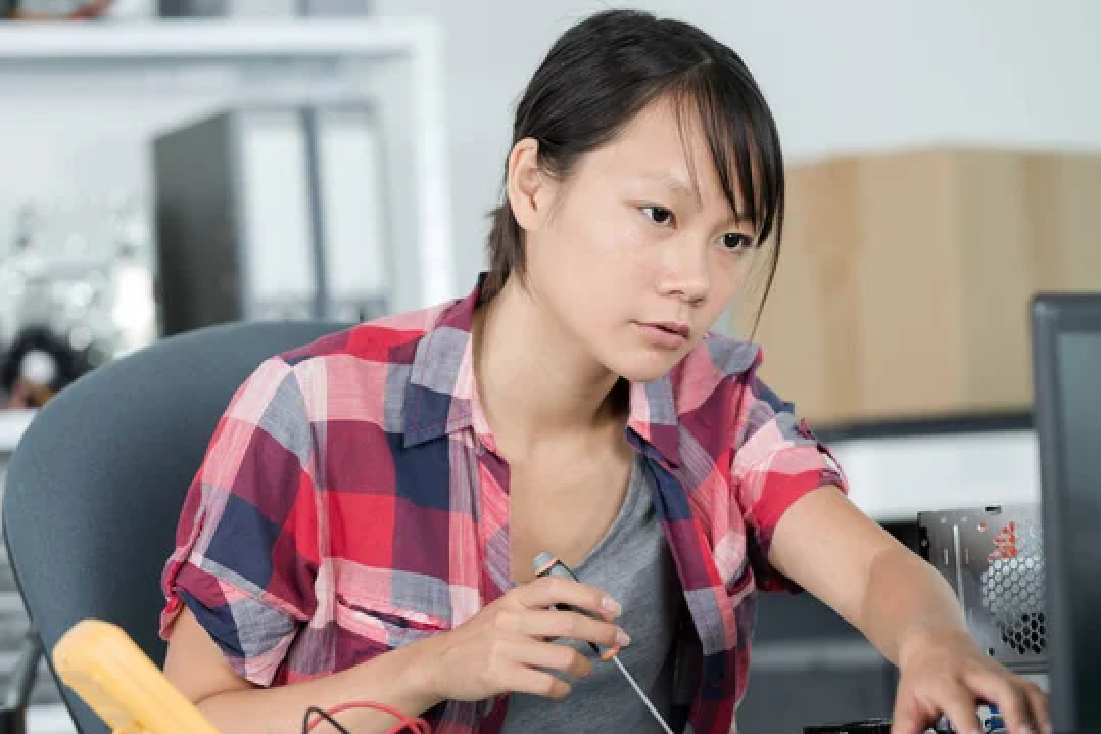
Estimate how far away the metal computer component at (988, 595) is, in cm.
199.6
